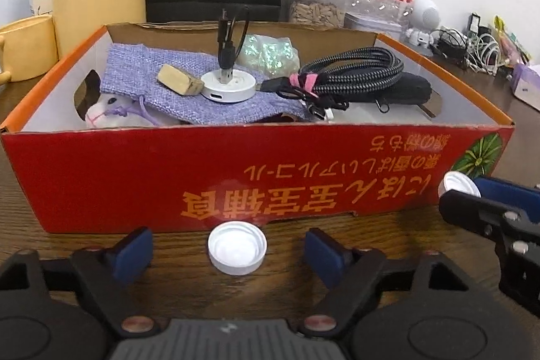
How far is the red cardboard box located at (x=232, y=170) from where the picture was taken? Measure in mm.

144 mm or so.

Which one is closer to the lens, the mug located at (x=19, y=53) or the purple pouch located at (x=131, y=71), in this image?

The closer one is the purple pouch.

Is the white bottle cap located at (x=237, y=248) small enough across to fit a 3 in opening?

Yes.

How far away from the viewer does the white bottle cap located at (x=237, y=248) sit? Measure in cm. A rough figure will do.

Looks like 15 cm.

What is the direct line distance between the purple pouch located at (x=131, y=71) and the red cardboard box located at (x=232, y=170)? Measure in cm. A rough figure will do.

My estimate is 10 cm.

